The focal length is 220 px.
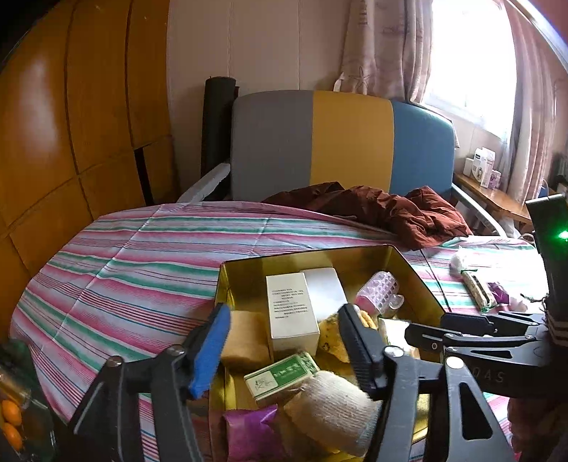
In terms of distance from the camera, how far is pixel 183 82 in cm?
103.8

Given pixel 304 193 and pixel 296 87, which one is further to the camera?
pixel 296 87

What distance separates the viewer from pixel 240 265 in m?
0.315

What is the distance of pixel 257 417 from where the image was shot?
0.472 ft

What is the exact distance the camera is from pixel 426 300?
248 mm

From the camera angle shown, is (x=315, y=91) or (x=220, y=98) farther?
(x=220, y=98)

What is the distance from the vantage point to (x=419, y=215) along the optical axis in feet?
1.451

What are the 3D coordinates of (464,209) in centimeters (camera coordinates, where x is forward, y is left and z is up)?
(121.9, -131.6, 18.9)

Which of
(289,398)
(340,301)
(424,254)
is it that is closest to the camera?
(289,398)

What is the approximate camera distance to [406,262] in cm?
29.5

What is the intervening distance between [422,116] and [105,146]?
1.467 m

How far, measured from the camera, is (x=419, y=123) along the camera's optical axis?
83.1cm

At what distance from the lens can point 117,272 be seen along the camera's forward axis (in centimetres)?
35.3

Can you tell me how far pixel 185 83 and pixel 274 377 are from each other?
58.77 inches

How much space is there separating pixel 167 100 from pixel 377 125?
1.232 m

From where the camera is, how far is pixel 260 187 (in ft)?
3.373

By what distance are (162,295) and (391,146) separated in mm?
1021

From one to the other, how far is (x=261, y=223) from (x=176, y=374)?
17.66 inches

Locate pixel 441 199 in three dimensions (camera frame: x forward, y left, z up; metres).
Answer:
(0.665, -0.580, 0.130)

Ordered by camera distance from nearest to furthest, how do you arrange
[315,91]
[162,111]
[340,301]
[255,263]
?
[340,301] → [255,263] → [315,91] → [162,111]

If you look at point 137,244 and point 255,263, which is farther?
point 137,244

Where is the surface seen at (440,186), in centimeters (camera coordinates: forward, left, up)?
(89.9, -78.6, 23.9)

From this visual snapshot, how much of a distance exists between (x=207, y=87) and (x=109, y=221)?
0.852 m
